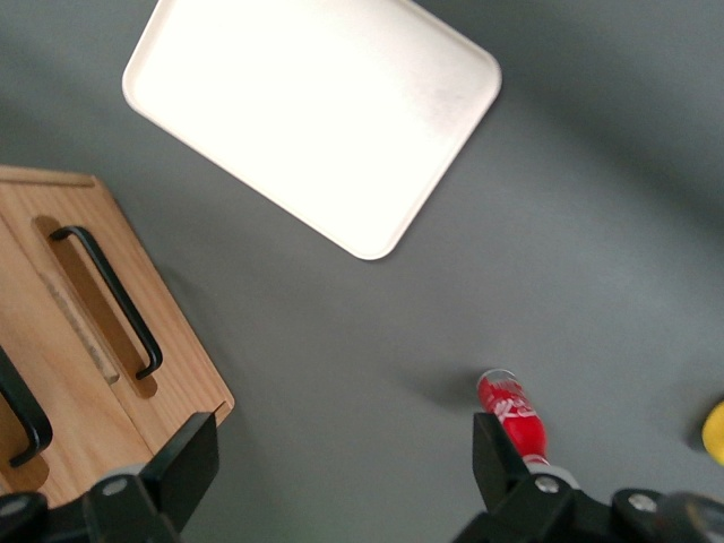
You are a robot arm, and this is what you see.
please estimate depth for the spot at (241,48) 507 millimetres or so.
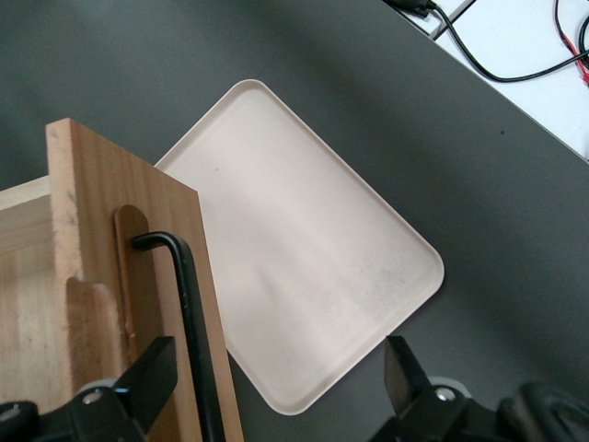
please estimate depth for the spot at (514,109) 421 millimetres or so.
